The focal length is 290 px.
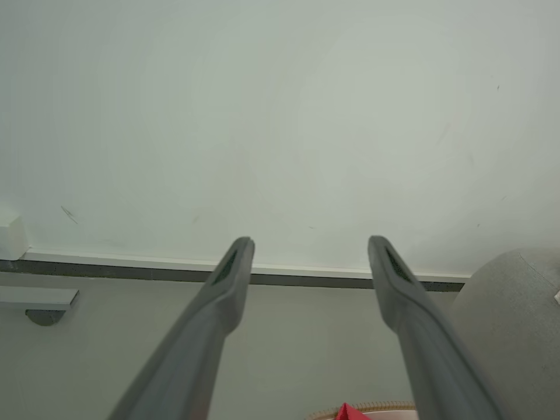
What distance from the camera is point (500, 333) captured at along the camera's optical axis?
489mm

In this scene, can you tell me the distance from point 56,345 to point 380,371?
686 millimetres

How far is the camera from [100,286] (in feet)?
2.344

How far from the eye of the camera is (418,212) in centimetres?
73.0

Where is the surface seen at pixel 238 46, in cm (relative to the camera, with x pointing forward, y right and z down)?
(52.0, -7.2, -29.0)

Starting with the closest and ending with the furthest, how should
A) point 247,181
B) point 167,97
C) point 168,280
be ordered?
point 167,97
point 247,181
point 168,280

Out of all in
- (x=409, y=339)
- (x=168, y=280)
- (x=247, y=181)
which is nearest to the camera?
(x=409, y=339)

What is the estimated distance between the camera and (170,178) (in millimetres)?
632

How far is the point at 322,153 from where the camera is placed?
63.0 centimetres

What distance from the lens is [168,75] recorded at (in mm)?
535

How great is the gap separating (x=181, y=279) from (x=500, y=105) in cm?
88.0

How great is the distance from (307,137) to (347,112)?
97mm

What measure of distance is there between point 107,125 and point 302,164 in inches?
15.34

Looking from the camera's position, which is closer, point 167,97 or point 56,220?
point 167,97

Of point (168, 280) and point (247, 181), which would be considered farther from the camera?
point (168, 280)

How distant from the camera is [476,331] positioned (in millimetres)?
541

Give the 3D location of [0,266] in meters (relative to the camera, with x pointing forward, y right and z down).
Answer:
(0.663, -0.638, 0.130)

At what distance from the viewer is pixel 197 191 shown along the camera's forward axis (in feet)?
2.135

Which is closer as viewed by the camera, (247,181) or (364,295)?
(247,181)

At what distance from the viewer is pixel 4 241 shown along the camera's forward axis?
62.4 centimetres

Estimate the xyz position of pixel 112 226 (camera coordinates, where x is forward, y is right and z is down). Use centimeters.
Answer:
(67.8, -38.5, 3.9)

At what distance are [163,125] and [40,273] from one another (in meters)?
0.489

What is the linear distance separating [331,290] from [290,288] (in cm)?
12.1
